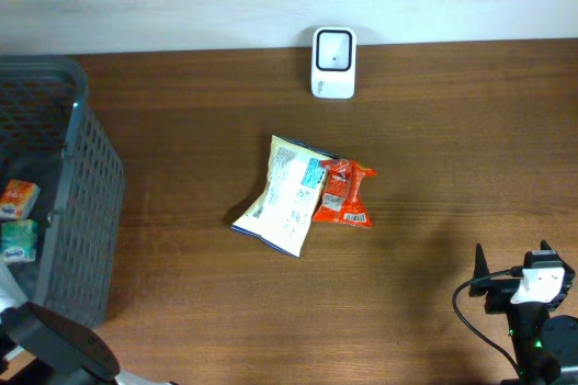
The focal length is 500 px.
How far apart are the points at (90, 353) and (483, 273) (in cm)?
51.2
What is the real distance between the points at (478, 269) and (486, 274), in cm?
1.5
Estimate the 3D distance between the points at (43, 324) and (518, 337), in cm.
57.4
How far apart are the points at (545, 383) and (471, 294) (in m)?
0.173
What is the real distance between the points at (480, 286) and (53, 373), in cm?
53.7
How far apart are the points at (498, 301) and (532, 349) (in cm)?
9.6
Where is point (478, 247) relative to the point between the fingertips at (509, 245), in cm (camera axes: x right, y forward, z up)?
-5.0, -0.9, -0.2
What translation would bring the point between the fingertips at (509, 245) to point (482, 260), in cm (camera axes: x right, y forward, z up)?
-5.3, -3.4, -2.0
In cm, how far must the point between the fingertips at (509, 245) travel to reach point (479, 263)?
7.4
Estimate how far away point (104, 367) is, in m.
0.463
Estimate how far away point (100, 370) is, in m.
0.461
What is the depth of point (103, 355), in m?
0.482
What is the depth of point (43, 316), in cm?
42.2
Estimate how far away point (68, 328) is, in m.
0.453
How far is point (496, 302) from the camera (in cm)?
71.4
